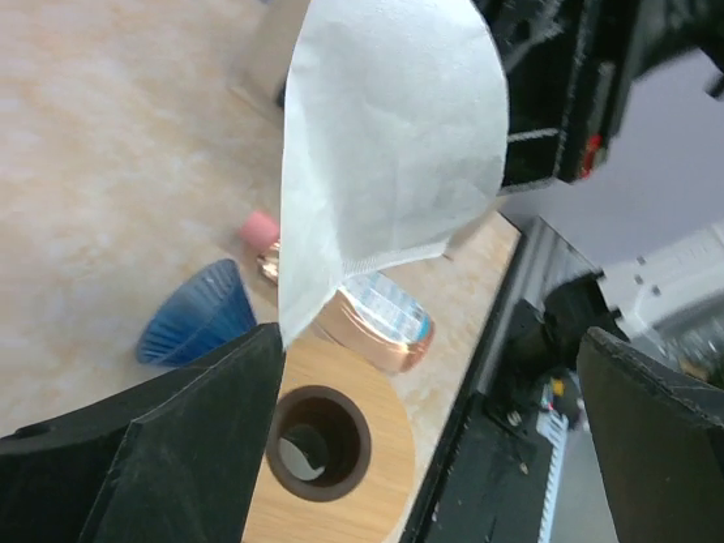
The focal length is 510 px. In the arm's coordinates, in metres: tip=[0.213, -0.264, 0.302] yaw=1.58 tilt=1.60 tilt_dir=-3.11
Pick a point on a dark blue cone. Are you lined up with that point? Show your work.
Dark blue cone: pixel (213, 326)
Where the gripper would land if lowered straight down: (265, 488)
Error right in the image ≈ -0.042 m
Error up in the image ≈ 0.120 m
Image right, in the arm's axes = (cos(yaw), sin(yaw)) = (cos(1.58), sin(1.58)) = (-0.009, 1.000)
Image up, in the arm's axes = (-sin(yaw), cos(yaw)) = (-1.000, -0.009)
Move = error right × image right + error up × image up = -0.042 × (-0.009, 1.000) + 0.120 × (-1.000, -0.009) = (-0.120, -0.043) m
New position = tip + move = (0.213, -0.264) + (-0.120, -0.043) = (0.093, -0.307) m
Length of the move = √((-0.120)² + (-0.043)²) = 0.127 m
Lined up (within 0.02 m)? 0.127 ≥ 0.02, so no
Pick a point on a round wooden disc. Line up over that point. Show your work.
Round wooden disc: pixel (296, 534)
Where the gripper would land if lowered straight down: (265, 488)
Error right in the image ≈ 0.020 m
Error up in the image ≈ -0.016 m
Image right, in the arm's axes = (cos(yaw), sin(yaw)) = (cos(1.58), sin(1.58)) = (-0.009, 1.000)
Image up, in the arm's axes = (-sin(yaw), cos(yaw)) = (-1.000, -0.009)
Move = error right × image right + error up × image up = 0.020 × (-0.009, 1.000) + (-0.016) × (-1.000, -0.009) = (0.016, 0.020) m
New position = tip + move = (0.213, -0.264) + (0.016, 0.020) = (0.229, -0.244) m
Length of the move = √(0.016² + 0.020²) = 0.026 m
Lined up already (within 0.02 m)? 0.026 ≥ 0.02, so no
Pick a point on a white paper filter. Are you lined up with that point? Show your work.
White paper filter: pixel (395, 103)
Where the gripper would land if lowered straight down: (265, 488)
Error right in the image ≈ -0.031 m (measured in the arm's xy plane; from this camera angle, the point appears right of the landing spot)
Error up in the image ≈ 0.055 m
Image right, in the arm's axes = (cos(yaw), sin(yaw)) = (cos(1.58), sin(1.58)) = (-0.009, 1.000)
Image up, in the arm's axes = (-sin(yaw), cos(yaw)) = (-1.000, -0.009)
Move = error right × image right + error up × image up = -0.031 × (-0.009, 1.000) + 0.055 × (-1.000, -0.009) = (-0.055, -0.031) m
New position = tip + move = (0.213, -0.264) + (-0.055, -0.031) = (0.158, -0.295) m
Length of the move = √((-0.055)² + (-0.031)²) = 0.063 m
Lined up (within 0.02 m)? 0.063 ≥ 0.02, so no
